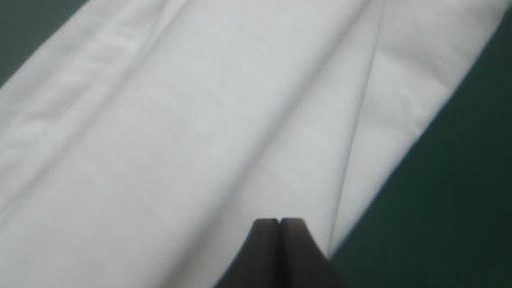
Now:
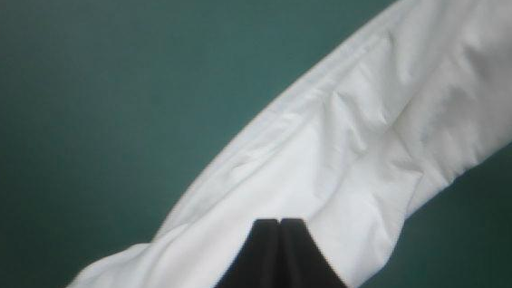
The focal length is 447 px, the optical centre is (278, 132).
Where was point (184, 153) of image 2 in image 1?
out of view
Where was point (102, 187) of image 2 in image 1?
out of view
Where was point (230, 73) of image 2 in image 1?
out of view
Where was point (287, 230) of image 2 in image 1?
on the gripper
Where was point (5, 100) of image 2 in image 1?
out of view
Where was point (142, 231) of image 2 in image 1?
out of view
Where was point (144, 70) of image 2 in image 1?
out of view
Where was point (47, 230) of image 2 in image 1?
out of view
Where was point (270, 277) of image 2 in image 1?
on the gripper
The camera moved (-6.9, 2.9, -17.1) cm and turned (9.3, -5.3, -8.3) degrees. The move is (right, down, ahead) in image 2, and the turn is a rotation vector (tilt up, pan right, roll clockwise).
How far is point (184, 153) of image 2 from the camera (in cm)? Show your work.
Same point in image 1: out of view, so can't triangulate
Depth by eye ≈ 33.9 cm
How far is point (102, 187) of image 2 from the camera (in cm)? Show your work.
Same point in image 1: out of view, so can't triangulate
Depth by eye ≈ 32.3 cm
